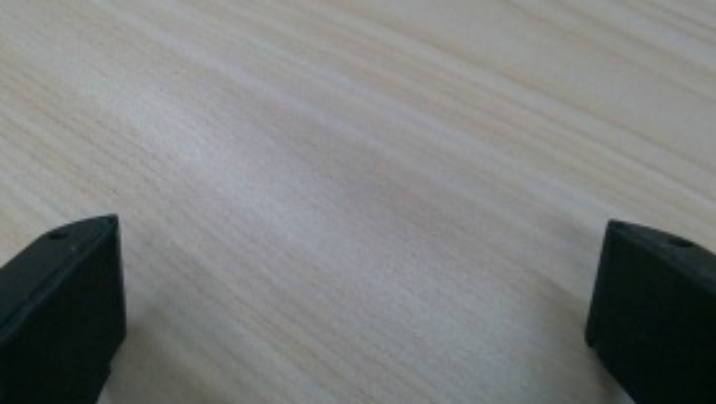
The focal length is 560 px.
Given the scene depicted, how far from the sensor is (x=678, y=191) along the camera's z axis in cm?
12.4

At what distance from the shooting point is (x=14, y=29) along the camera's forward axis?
0.130m

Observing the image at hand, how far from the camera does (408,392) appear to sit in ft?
0.325

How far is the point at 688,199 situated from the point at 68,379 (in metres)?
0.121

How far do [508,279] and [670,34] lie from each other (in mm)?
81

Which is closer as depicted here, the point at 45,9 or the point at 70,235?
the point at 70,235

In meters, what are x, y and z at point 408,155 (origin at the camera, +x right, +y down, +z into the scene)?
(0.010, -0.010, 0.122)

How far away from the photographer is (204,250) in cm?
10.7

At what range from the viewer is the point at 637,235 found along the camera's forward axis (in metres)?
0.082

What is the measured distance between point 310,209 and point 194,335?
0.110 feet

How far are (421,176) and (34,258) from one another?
3.01 inches

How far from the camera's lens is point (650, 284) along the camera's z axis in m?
0.078

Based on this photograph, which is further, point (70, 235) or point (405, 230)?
point (405, 230)

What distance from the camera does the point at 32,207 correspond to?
0.354 feet

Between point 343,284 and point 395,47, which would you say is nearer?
point 343,284

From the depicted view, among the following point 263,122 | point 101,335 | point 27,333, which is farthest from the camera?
point 263,122

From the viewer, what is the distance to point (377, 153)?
12.2cm

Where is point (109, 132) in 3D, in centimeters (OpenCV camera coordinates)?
(-5.5, -1.5, 11.8)

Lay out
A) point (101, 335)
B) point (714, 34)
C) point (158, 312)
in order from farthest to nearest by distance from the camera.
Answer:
point (714, 34) → point (158, 312) → point (101, 335)

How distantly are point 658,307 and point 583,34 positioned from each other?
8.8 centimetres

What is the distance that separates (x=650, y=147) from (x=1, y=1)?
15.9 cm

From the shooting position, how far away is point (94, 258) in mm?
74

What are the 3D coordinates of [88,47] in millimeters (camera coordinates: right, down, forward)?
(-65, -37, 129)
